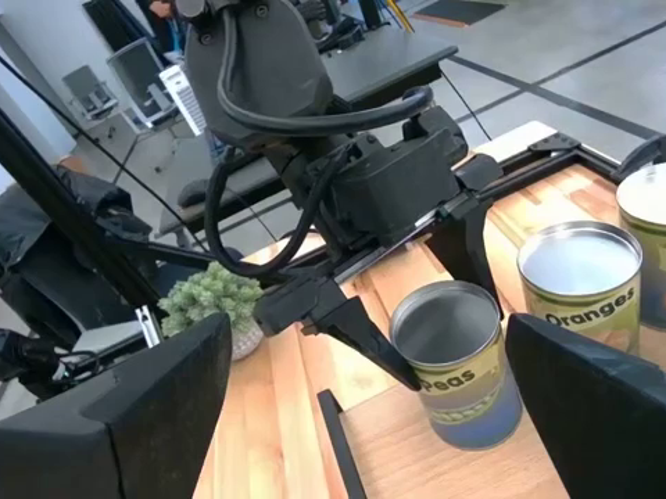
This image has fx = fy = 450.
Prompt: What distance is the can at column 580, row 297 from the camera at?
Response: 25.1 centimetres

Prompt: What distance is the spot at pixel column 618, row 268 from the camera at?
Response: 25.3 centimetres

Prompt: What distance is the spot at pixel column 423, row 46 from the camera at?
Response: 102.7 centimetres

Prompt: What distance is the spot at pixel column 175, row 228 from the camera at?
Response: 97.8 centimetres

Prompt: What distance is the spot at pixel column 480, row 29 from the camera at?
Response: 386.7 centimetres

Prompt: What distance is the spot at pixel column 32, row 194 from the camera at?
Response: 57.9 centimetres

Prompt: What distance is the spot at pixel column 52, row 377 from the camera at?
Response: 76.1 centimetres

Prompt: Guess how far the spot at pixel column 627, row 327 is from the lens.
Response: 26.6 centimetres

